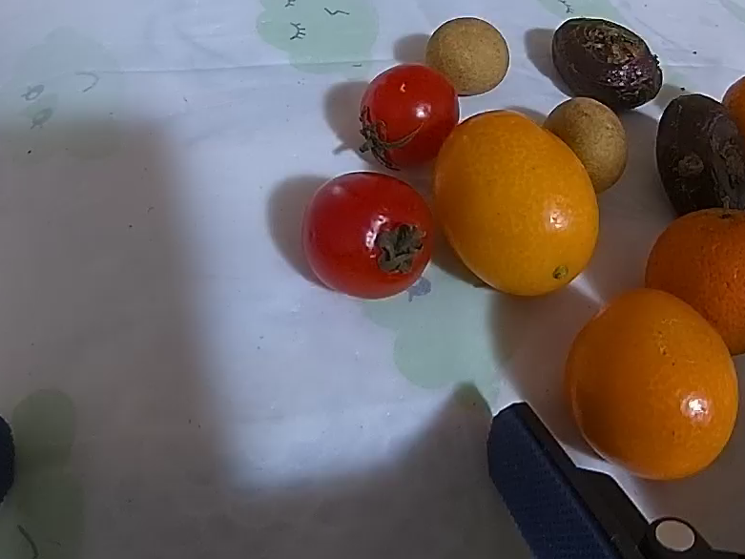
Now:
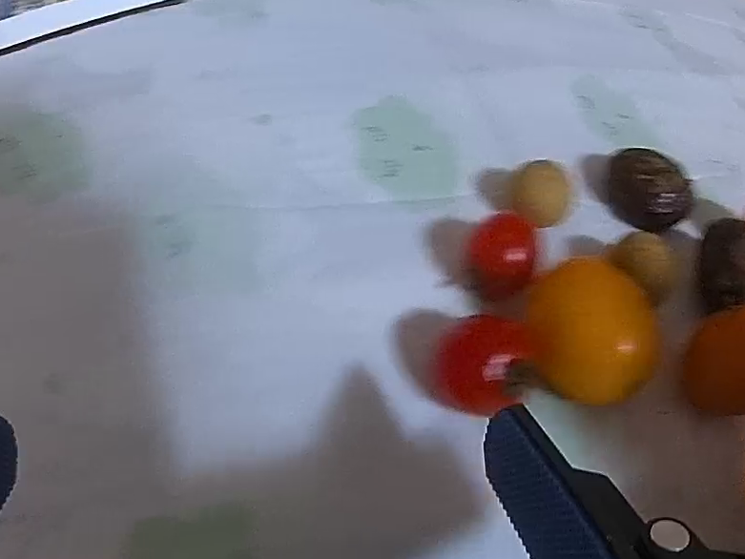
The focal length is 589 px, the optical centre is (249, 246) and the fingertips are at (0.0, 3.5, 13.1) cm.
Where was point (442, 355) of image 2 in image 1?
[313, 219]
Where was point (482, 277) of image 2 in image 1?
[378, 135]
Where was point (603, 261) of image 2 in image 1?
[535, 124]
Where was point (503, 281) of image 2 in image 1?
[404, 141]
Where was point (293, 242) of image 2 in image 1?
[169, 105]
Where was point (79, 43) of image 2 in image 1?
out of view
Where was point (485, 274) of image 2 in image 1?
[381, 131]
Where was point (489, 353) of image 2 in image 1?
[372, 216]
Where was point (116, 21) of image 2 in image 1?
out of view
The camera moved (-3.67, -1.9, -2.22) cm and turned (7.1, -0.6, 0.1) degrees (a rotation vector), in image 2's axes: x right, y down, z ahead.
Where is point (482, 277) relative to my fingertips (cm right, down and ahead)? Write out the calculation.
Same point in image 1: (378, 135)
Lens distortion: too large to triangulate
Estimated depth ≈ 16.9 cm
Right of the camera ≈ 7.1 cm
Down from the camera ≈ 0.9 cm
Offset = (right, down, depth) − fingertips = (7.1, 0.9, 16.9) − (0.0, 3.5, 13.1) = (7.1, -2.6, 3.8) cm
Between the fingers? no
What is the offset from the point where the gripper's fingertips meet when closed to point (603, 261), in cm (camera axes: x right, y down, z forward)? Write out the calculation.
Same point in image 1: (535, 124)
Lens distortion: too large to triangulate
Estimated depth ≈ 14.8 cm
Right of the camera ≈ 10.3 cm
Down from the camera ≈ 0.4 cm
Offset = (right, down, depth) − fingertips = (10.3, 0.4, 14.8) − (0.0, 3.5, 13.1) = (10.3, -3.1, 1.7) cm
Between the fingers? no
